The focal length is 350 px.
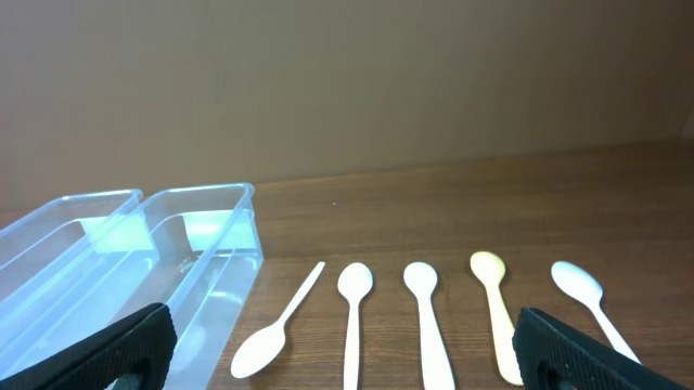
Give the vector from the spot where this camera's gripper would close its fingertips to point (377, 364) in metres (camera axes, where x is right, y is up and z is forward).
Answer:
(0.028, -0.107, 0.195)

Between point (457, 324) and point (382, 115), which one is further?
point (382, 115)

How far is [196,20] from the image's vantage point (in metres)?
0.53

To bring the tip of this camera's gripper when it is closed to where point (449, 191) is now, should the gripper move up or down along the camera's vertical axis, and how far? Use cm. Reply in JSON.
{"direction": "up", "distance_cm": 3.9}

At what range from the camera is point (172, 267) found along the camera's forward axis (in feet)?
1.48

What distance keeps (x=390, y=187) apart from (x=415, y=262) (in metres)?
0.19

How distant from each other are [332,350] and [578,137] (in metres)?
0.54

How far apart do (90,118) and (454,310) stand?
0.67 m

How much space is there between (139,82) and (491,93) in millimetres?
576

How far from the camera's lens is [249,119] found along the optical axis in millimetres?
601

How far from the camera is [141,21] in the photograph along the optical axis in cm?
53.2

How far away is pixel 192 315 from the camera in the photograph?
0.29 m

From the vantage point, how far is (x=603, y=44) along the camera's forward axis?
51.2cm

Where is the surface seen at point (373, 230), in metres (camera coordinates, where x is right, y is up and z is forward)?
(0.039, -0.048, 0.467)

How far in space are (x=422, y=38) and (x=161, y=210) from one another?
43.2 centimetres

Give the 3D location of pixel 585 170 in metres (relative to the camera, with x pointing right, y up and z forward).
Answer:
(0.366, 0.035, 0.530)

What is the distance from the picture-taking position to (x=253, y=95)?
580mm

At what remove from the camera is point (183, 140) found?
62.7 cm

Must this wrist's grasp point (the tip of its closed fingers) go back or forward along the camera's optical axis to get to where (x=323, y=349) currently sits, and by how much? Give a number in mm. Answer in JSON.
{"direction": "forward", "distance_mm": 216}

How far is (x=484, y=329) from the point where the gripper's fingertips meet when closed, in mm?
258

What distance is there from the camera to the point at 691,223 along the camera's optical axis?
392 millimetres

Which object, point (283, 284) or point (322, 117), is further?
point (322, 117)

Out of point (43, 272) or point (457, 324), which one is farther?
point (43, 272)

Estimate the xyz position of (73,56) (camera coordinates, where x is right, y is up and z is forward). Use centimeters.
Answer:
(-43.9, 22.2, 56.5)

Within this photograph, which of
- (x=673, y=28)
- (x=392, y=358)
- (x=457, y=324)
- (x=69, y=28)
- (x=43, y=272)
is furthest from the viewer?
(x=69, y=28)

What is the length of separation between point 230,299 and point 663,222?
0.49 metres

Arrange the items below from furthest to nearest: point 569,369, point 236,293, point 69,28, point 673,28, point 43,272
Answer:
point 69,28
point 673,28
point 43,272
point 236,293
point 569,369
